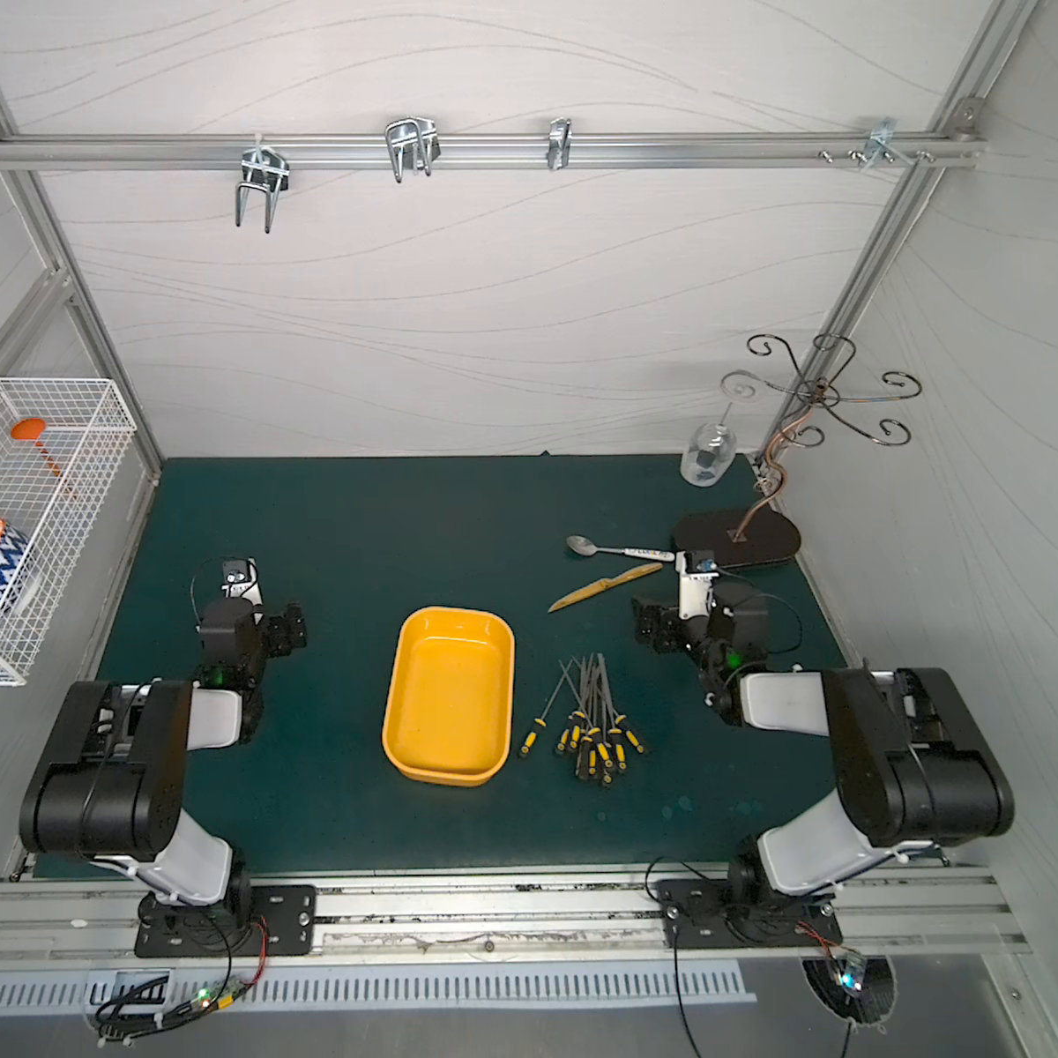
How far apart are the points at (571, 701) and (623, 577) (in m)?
0.247
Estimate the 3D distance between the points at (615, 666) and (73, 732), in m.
0.716
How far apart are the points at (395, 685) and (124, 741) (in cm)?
40.6
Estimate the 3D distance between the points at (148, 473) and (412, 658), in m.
0.666
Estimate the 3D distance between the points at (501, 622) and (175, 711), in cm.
53.2
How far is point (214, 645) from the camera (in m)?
0.726
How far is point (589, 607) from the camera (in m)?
1.035
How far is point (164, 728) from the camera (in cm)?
48.9
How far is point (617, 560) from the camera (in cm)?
110.4
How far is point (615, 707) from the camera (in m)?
0.912
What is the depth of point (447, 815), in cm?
82.9
